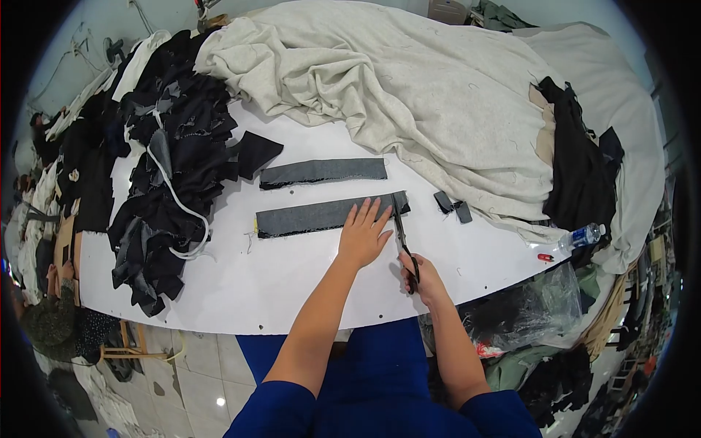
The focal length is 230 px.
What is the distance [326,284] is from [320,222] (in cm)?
16.3

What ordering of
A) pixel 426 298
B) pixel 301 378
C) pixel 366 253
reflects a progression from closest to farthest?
pixel 301 378, pixel 426 298, pixel 366 253

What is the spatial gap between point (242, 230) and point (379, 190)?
1.119 feet

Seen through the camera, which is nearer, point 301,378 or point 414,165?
point 301,378

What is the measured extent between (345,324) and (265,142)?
504 mm

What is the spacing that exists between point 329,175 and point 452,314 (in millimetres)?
409

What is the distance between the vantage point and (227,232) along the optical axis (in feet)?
1.60

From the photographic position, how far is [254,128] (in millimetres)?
582

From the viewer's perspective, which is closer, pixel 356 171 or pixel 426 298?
pixel 426 298

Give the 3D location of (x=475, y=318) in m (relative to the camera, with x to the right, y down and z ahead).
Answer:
(0.591, 0.453, 0.832)

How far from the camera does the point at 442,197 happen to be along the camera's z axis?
547mm

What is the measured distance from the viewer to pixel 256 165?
1.722ft

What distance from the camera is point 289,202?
1.693 ft

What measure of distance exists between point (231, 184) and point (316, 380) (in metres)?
0.49

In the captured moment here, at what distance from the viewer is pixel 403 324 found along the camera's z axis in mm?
526

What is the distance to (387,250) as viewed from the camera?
504 mm

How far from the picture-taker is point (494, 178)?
50.6 cm

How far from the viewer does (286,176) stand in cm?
52.6

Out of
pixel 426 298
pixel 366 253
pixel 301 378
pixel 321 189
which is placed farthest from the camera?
pixel 321 189

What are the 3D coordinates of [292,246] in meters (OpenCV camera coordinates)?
(-0.121, 0.059, 0.491)

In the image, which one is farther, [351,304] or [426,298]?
[351,304]

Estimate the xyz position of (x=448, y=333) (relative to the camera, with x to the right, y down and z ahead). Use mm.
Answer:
(189, 211, 348)

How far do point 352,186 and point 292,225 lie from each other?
0.556ft
